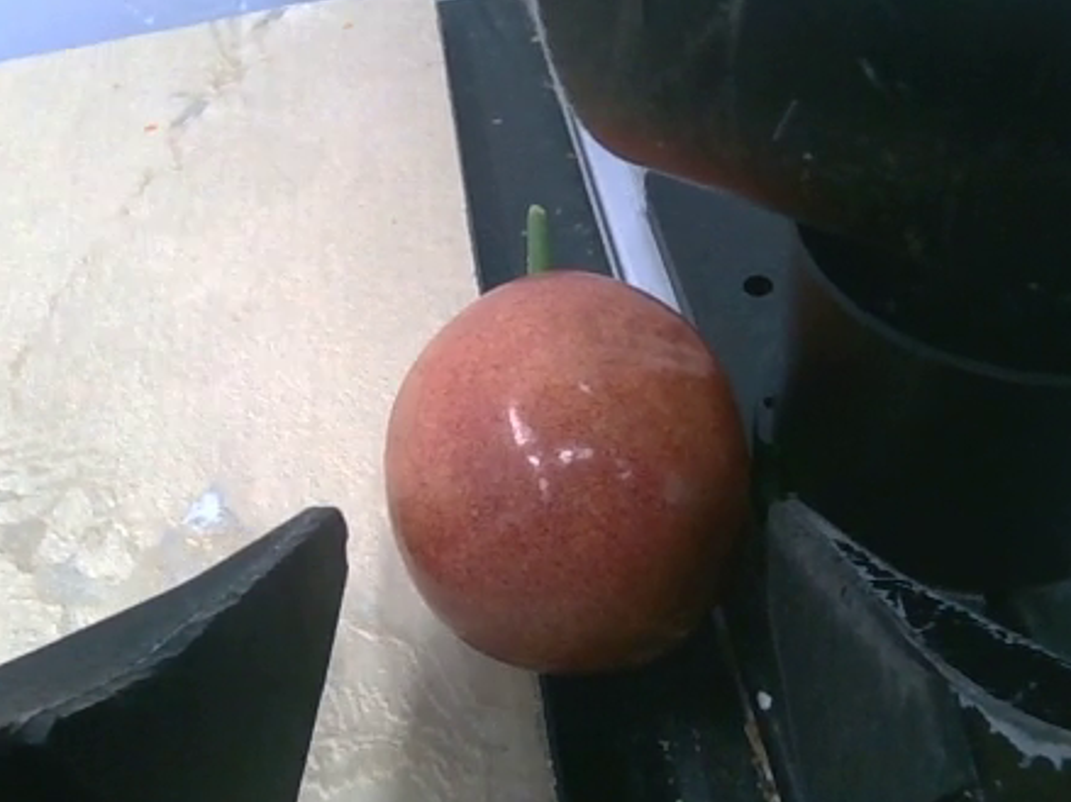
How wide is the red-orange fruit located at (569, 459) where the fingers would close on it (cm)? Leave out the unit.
5.3
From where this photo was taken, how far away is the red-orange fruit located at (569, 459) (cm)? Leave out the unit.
12.5
